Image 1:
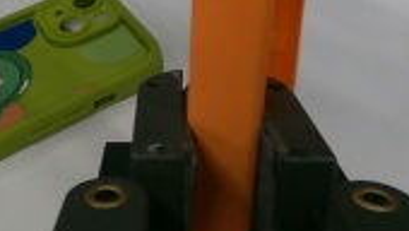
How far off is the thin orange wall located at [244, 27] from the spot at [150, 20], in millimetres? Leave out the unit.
192
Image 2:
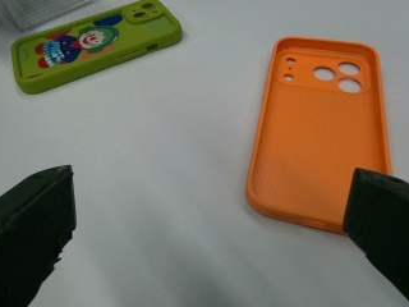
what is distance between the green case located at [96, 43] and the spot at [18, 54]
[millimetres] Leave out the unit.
73
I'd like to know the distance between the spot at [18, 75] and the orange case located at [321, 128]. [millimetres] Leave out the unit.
238
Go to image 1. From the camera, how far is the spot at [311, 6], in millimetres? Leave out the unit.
265
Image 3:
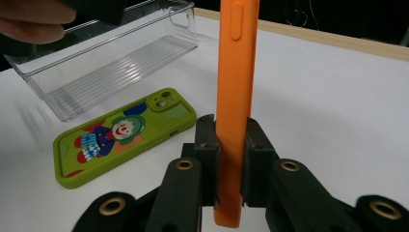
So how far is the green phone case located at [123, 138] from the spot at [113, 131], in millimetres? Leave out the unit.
19
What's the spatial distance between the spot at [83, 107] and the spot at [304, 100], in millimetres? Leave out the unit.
291
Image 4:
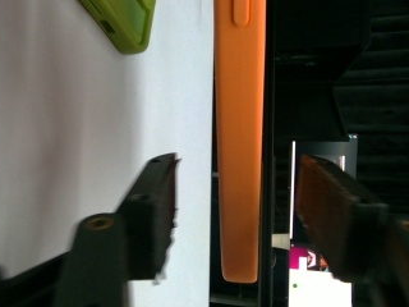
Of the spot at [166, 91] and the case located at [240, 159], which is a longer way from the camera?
spot at [166, 91]
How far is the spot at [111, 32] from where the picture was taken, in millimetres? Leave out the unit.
169
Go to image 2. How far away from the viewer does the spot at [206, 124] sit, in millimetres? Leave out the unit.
198
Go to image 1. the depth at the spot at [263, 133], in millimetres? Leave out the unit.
84
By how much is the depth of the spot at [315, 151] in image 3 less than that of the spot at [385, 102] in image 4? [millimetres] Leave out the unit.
1910
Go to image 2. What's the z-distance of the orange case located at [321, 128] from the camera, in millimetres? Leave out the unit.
190
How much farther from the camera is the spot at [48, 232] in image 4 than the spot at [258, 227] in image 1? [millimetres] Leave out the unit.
45
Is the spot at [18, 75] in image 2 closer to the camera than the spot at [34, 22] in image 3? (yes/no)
no
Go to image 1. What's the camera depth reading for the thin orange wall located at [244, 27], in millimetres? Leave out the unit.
77
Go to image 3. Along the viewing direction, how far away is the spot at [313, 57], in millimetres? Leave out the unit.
317
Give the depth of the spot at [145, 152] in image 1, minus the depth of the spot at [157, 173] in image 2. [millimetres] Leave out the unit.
-100
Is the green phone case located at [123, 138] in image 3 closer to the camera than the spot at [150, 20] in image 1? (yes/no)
yes
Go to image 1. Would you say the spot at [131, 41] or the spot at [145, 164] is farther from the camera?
spot at [131, 41]
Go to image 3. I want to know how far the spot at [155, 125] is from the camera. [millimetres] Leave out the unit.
234
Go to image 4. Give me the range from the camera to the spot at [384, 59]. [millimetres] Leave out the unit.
2025
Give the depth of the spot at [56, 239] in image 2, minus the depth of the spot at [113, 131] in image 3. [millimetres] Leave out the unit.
-162
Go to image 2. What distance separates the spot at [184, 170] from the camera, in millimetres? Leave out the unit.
176
